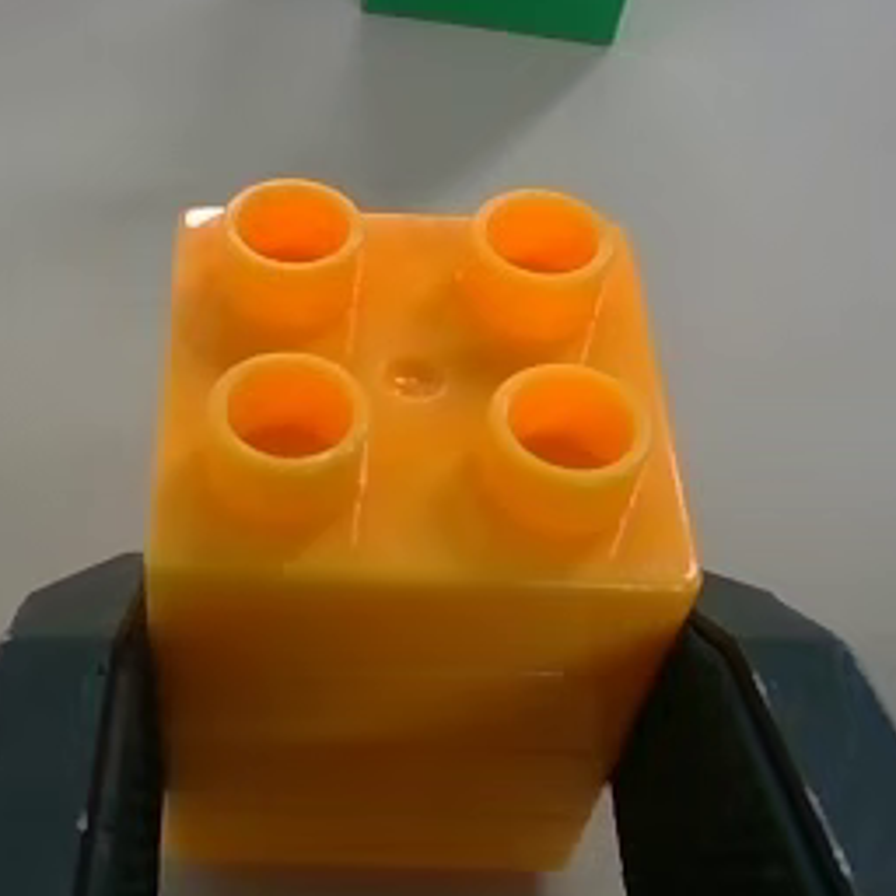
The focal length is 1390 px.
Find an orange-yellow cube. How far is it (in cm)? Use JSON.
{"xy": [418, 561], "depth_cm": 7.8}
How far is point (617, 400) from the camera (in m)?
0.080
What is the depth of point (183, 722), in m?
0.090
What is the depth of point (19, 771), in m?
0.070
